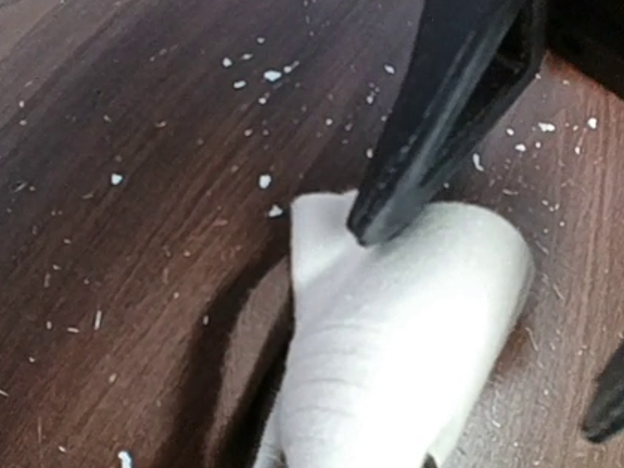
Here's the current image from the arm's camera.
Which of the surface at <244, 27> and the surface at <207, 152> is at the front, depth-wise? Answer: The surface at <207, 152>
How far is the surface at <197, 158> from where the picture was taken? A rough figure will do. Answer: Approx. 14 centimeters
Tell me how far it is between the surface at <78, 309> and the surface at <244, 27>. A rough figure will do. Answer: Approx. 11 centimeters
distance from the surface at <502, 17> to the surface at <24, 148>? A rough figure will do. Answer: Approx. 13 centimeters
Which has the lower depth value, the surface at <24, 148> or the surface at <407, 264>? Answer: The surface at <407, 264>
closer to camera: the surface at <502, 17> or the surface at <78, 309>? Answer: The surface at <502, 17>
